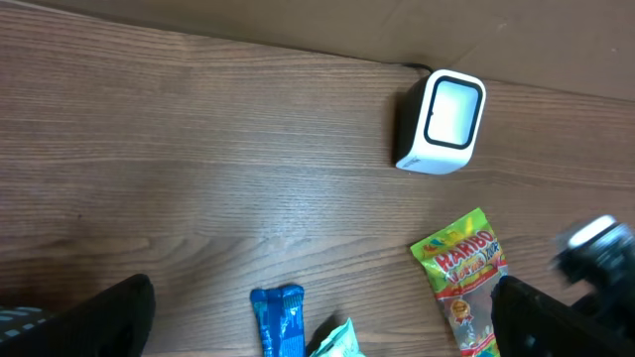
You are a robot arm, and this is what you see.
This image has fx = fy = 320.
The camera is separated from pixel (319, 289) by 40 centimeters.
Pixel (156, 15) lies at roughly 38 centimeters from the camera.
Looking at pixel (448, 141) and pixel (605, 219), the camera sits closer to pixel (605, 219).
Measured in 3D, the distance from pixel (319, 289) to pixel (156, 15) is 39 centimeters.
